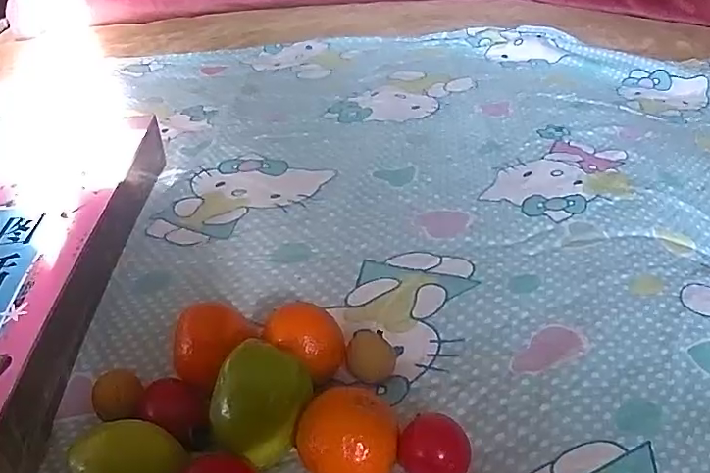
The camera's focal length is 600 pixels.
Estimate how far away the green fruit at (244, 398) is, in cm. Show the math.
True size: about 3.6 cm
Edge pixels: (215, 386), (297, 421)
Size in pixels = sqrt((297 - 215)^2 + (421 - 386)^2) = 89 px
Distance = focal length * true size / size in pixels = 600 * 3.6 / 89 = 24.3 cm
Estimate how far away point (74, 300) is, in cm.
28.0
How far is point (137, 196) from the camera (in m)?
0.370
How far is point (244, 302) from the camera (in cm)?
31.0
